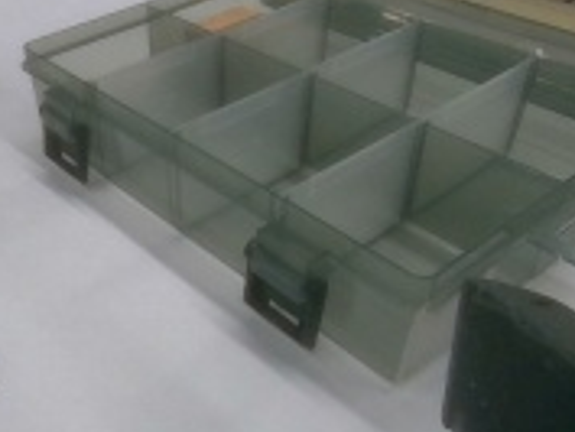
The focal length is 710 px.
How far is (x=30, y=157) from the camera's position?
29.0 cm

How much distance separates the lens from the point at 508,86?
0.877 ft

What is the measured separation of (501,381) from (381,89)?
222 millimetres

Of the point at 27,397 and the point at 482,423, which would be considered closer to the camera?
the point at 482,423

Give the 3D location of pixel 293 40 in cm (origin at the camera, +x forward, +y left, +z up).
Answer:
(32.4, -0.1, 7.7)

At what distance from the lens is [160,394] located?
0.198 m

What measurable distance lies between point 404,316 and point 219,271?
7.8 cm

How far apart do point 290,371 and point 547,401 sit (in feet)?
0.428

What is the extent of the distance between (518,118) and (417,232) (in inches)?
2.43

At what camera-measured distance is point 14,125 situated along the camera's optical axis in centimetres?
31.2

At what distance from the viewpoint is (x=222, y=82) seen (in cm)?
30.0

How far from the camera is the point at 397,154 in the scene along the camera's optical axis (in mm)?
234

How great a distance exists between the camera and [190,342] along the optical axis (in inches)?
8.45

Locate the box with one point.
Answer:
(371, 128)

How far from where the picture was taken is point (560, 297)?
240mm

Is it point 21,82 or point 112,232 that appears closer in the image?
point 112,232

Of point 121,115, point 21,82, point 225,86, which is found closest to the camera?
point 121,115

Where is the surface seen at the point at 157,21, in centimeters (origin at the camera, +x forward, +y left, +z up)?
(31.7, 5.9, 8.7)
